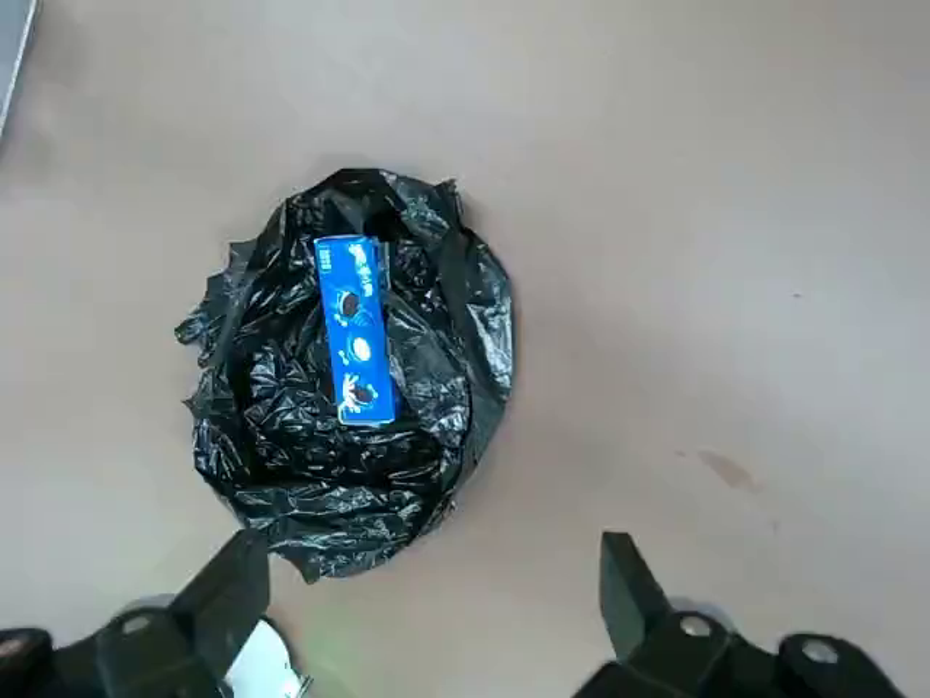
### I need to center on the blue packet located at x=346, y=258. Shift left or right?
A) right
B) left
B

### Tell me whether the jaws would still fall short of the black bag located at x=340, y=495 once pushed 8 in along their axis.
A) No
B) Yes
B

### From the hand camera, give the blue packet's vertical offset from the gripper centerline.
A) 3.7 in down
B) 3.7 in up
B

